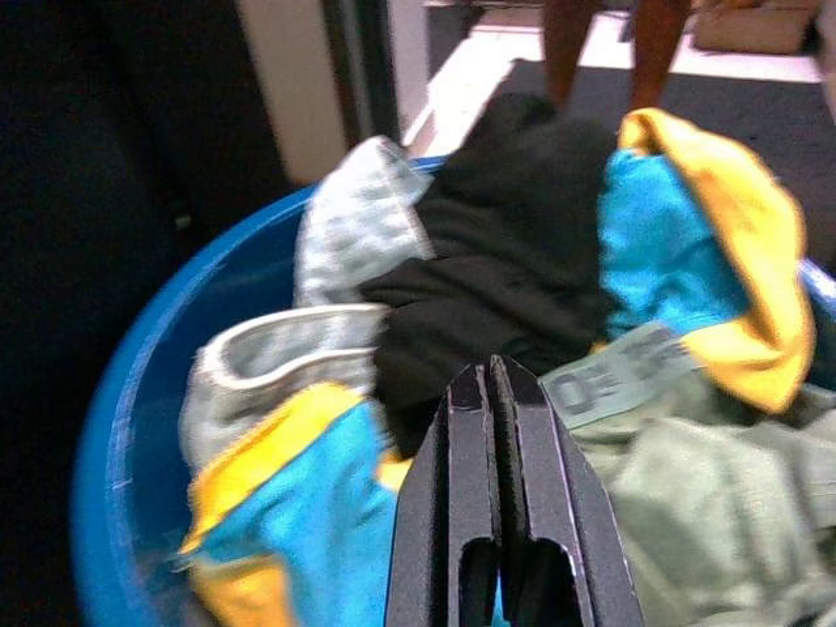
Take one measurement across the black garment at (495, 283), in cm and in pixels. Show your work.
Real size ≈ 9.2 cm
Endpoints: (431, 242), (590, 346)
Size in pixels = √((590 - 431)² + (346 - 242)²) = 190 px
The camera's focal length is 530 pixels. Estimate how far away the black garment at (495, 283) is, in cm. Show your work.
Depth = focal length × real size / size in pixels = 530 × 9.2 / 190 = 25.7 cm
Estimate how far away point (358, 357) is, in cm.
22.8
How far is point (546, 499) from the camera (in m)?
0.071
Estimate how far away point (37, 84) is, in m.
0.198
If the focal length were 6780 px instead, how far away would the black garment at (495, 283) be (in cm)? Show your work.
Depth = focal length × real size / size in pixels = 6780 × 9.2 / 190 = 328.3 cm
